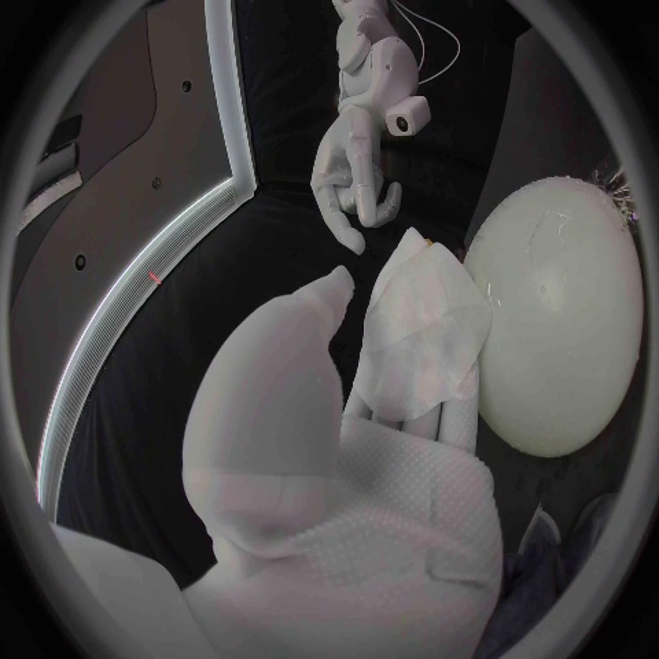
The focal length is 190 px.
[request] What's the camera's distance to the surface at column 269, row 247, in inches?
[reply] around 36.4 in
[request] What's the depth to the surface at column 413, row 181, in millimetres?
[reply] around 768 mm
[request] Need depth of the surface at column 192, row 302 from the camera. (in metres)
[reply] around 0.791 m
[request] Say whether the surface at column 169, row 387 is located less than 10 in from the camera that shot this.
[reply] no
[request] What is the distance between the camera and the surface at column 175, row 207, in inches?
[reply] around 32.0 in
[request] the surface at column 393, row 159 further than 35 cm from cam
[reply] yes
